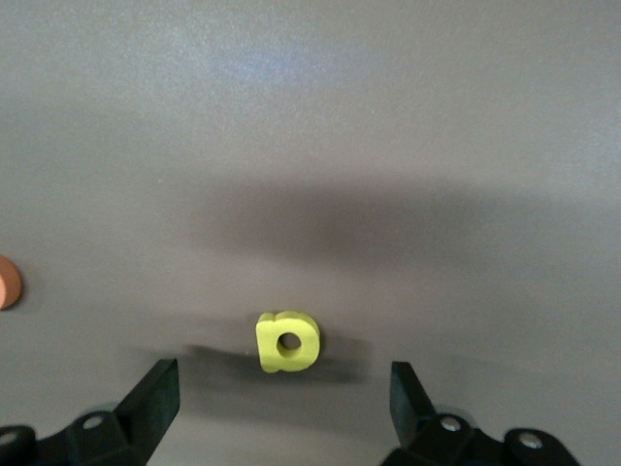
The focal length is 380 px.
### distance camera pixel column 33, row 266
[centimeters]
15.5

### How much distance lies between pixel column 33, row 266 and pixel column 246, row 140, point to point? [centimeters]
10.4

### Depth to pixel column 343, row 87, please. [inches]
5.4

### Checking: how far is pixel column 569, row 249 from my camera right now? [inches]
6.0

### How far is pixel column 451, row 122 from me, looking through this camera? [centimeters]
14.1

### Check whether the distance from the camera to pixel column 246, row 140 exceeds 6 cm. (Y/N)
Y.

